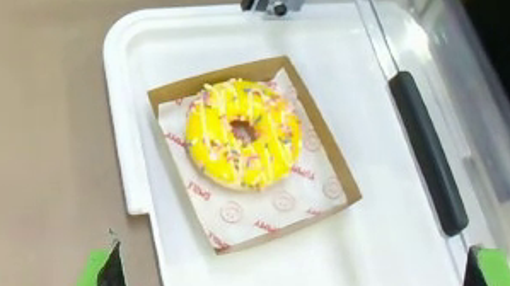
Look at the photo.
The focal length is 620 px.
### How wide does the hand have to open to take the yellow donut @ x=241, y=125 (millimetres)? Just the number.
91

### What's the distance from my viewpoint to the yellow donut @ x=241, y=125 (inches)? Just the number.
19.1

